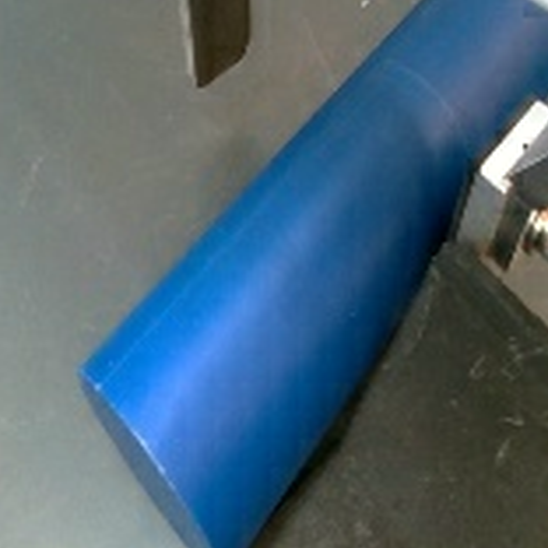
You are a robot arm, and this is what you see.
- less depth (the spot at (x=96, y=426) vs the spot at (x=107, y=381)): The spot at (x=107, y=381)
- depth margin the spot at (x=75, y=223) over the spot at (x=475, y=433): 6 cm
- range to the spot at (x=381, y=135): 11 cm
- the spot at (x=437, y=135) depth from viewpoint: 12 cm
